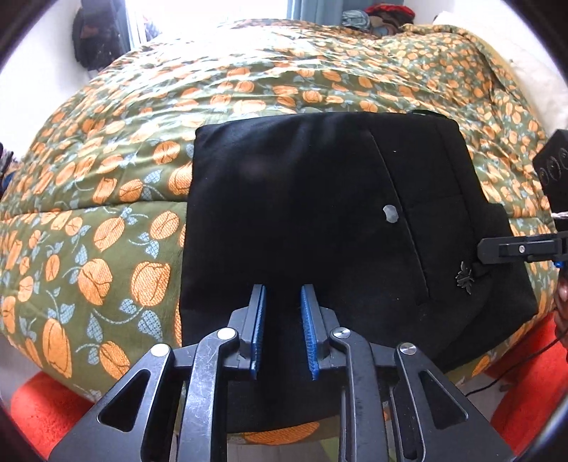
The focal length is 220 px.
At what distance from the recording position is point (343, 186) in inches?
5.29

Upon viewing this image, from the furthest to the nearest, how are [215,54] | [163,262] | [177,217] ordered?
[215,54], [177,217], [163,262]

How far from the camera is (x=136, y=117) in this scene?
270 mm

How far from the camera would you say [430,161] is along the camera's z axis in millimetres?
135

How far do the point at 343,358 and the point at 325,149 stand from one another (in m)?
0.124

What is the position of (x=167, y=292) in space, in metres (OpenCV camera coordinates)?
(-0.081, 0.041, 0.138)

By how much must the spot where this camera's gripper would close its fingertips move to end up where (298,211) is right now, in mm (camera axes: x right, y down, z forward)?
(11, -49, 2)

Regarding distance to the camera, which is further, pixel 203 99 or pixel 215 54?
pixel 215 54

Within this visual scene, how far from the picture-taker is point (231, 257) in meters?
0.127

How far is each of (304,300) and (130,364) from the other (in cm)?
13.1

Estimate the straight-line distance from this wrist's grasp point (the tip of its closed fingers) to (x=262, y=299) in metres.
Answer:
0.028

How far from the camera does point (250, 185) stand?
135 millimetres

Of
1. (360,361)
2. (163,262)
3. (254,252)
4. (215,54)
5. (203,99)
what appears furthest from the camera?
(215,54)

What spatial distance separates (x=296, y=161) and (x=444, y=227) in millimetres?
116

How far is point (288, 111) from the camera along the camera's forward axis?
0.277 m

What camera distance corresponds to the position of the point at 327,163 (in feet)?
0.447

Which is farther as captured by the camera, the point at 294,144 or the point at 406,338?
the point at 294,144

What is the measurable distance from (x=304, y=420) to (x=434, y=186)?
0.182 metres

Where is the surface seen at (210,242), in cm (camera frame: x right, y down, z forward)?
(-4.4, 0.5, 13.1)

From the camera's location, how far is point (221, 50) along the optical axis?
466 mm

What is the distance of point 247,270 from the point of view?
0.412ft

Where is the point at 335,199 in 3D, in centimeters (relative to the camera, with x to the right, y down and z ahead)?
(3.4, -2.2, 13.3)

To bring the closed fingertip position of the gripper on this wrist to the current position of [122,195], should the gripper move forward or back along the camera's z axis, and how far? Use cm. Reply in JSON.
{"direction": "forward", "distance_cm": 5.4}

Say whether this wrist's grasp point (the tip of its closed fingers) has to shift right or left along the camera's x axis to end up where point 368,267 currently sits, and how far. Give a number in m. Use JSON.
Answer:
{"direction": "right", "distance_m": 0.054}

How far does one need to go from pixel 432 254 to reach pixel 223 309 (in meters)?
0.137

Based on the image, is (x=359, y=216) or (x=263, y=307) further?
(x=359, y=216)

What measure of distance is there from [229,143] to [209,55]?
54.3 centimetres
